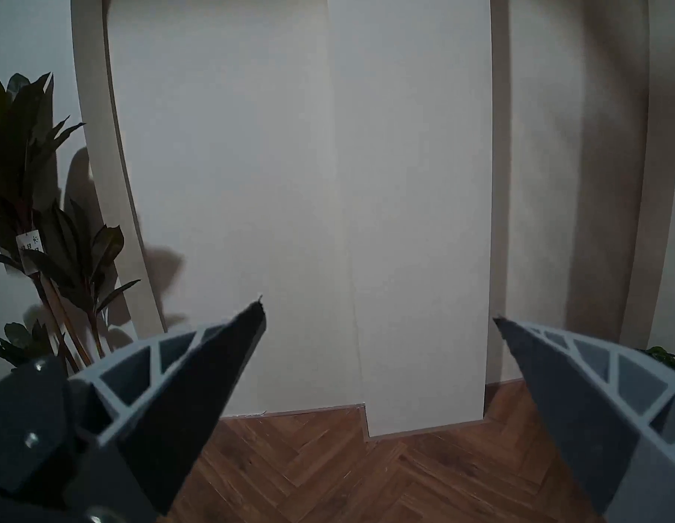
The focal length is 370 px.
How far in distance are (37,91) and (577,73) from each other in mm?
1765

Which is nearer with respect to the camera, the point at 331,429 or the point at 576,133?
the point at 576,133

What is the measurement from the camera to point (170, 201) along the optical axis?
1.358 m

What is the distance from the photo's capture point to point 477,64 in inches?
39.28

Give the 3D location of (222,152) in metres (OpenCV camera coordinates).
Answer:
(-0.419, -0.383, 1.290)

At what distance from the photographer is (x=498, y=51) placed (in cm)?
114.3

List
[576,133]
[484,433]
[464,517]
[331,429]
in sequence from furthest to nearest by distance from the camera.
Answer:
[331,429] > [484,433] > [576,133] > [464,517]

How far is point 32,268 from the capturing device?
3.463 feet

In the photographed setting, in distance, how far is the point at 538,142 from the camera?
4.138ft

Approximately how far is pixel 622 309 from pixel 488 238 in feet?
3.136

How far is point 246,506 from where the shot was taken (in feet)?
4.219

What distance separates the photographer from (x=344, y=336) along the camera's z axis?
1570 mm

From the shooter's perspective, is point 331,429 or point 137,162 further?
point 331,429

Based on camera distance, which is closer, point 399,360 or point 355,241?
point 355,241

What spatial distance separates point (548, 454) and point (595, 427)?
61.93 inches

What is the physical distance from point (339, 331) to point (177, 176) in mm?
876

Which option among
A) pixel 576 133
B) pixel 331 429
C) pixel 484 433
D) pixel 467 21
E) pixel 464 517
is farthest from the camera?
pixel 331 429

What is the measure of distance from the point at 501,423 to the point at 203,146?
160.2 centimetres

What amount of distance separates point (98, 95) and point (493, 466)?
6.250 ft

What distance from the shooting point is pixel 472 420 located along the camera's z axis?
58.99 inches

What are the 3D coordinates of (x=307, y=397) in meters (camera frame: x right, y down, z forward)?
(-0.141, 0.618, 1.690)

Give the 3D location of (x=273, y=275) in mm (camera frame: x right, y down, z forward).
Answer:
(-257, 62, 1469)

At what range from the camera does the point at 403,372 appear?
1406 mm
